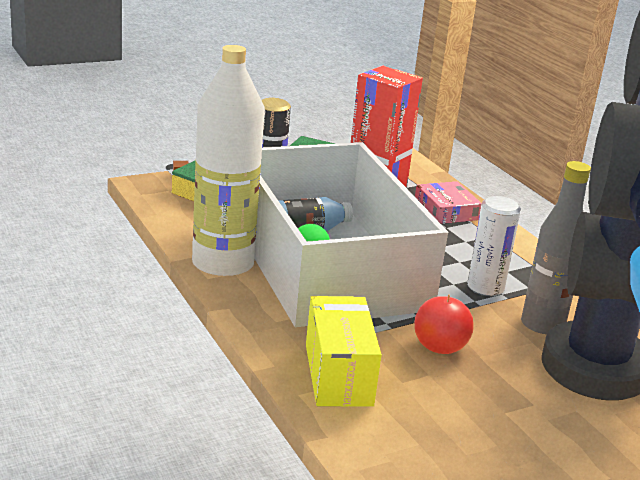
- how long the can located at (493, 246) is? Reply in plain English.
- 14 centimeters, roughly.
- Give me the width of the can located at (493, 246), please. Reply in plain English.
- 5 centimeters, roughly.
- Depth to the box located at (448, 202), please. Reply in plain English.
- It's roughly 162 centimeters from the lens.
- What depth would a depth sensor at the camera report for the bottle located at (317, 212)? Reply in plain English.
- Depth: 151 centimeters.
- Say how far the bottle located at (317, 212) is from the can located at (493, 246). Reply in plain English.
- Estimated: 28 centimeters.
